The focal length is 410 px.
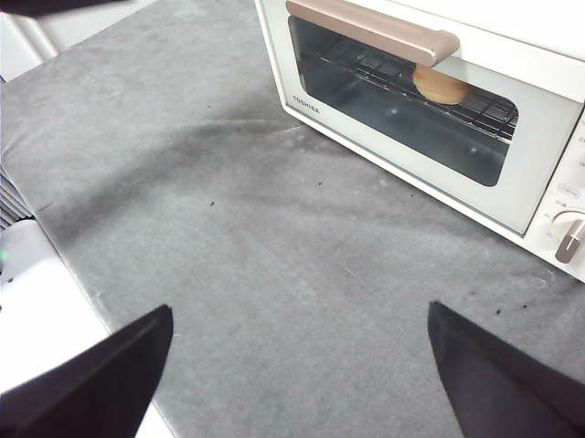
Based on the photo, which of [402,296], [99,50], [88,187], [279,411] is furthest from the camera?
[99,50]

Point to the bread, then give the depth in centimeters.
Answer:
(439,86), 34.6 centimeters

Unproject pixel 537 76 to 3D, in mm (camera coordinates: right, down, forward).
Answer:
(136, -81, 237)

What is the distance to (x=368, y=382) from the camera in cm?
32.8

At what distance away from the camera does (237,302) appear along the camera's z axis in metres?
0.388

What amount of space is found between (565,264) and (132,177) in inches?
18.17

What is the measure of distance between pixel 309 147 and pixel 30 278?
338mm

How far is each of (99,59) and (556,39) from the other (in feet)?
2.230

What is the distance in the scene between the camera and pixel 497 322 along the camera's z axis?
0.339 meters

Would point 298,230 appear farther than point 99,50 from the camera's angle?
No

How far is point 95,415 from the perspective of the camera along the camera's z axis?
8.4 cm

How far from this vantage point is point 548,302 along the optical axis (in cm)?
34.1

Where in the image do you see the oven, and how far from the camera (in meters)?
(549, 138), 0.260 meters

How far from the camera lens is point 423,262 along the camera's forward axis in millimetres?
381

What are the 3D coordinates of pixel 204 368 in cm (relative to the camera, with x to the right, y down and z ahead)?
(-8.2, 13.0, 35.7)

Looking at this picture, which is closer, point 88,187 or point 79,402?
point 79,402

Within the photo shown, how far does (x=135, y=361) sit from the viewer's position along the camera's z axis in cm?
9.9

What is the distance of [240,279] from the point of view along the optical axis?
1.318 feet

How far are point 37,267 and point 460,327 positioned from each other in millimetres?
478
